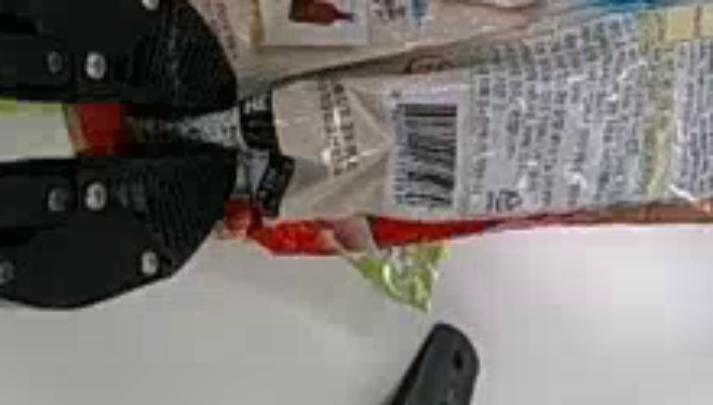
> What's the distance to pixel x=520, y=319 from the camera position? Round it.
Close to 0.46m.
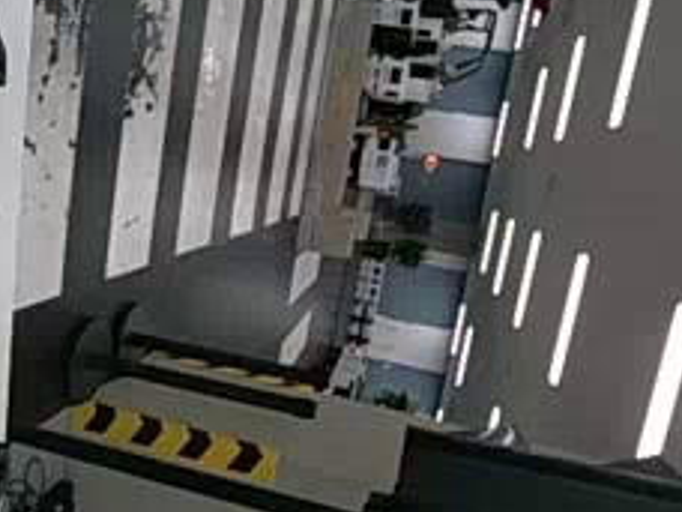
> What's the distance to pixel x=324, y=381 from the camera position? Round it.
Close to 2.64m.
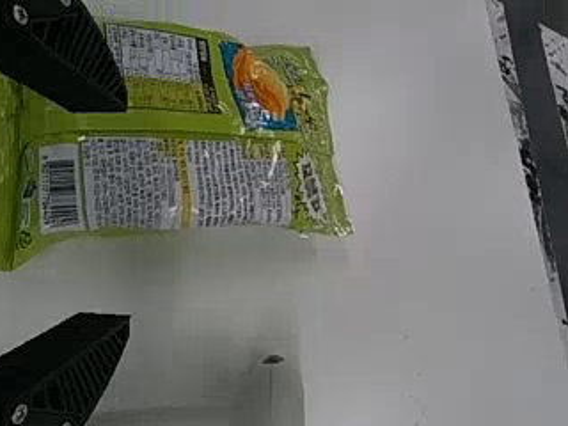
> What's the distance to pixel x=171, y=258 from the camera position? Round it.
Close to 0.26m.
